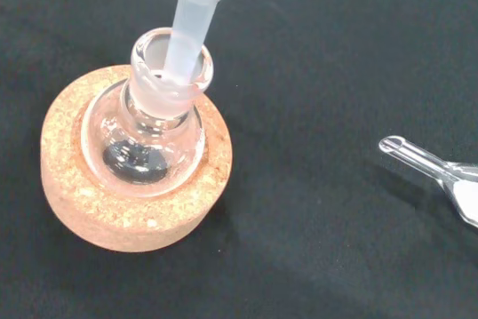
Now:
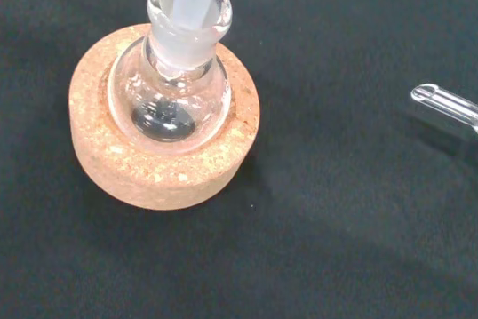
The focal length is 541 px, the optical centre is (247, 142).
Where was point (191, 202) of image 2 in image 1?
[158, 245]
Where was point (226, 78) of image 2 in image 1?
[200, 126]
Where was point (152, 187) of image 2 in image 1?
[120, 231]
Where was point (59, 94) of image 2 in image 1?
[32, 128]
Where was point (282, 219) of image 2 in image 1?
[249, 264]
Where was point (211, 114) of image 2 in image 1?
[184, 158]
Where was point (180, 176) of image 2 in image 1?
[149, 221]
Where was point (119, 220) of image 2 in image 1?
[84, 261]
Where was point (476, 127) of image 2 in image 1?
[440, 180]
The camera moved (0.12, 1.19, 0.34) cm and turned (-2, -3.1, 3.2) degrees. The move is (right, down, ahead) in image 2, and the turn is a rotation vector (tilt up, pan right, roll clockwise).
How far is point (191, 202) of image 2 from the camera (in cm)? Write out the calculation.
Match in image 1: (158, 245)
Lens distortion: small
Without the rotation = (158, 245) rotated by (2, 3.1, -3.2) degrees = (194, 229)
Parallax in y = 229 - 202 = 27 px
Pixels from centre = 229 - 142 = 87 px
Depth = (focal length × move down - pixels from centre × move ahead) / parallax = (541 × 1.19 - 87 × 0.34) / 27 = (643.79 - 29.58) / 27 = 614.21 / 27 = 22.7 cm
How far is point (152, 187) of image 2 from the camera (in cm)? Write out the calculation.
Match in image 1: (120, 231)
Lens distortion: small
Without the rotation = (120, 231) rotated by (2, 3.1, -3.2) degrees = (156, 217)
Parallax in y = 217 - 187 = 30 px
Pixels from centre = 217 - 142 = 75 px
Depth = (focal length × move down - pixels from centre × move ahead) / parallax = (541 × 1.19 - 75 × 0.34) / 30 = (643.79 - 25.5) / 30 = 618.29 / 30 = 20.6 cm
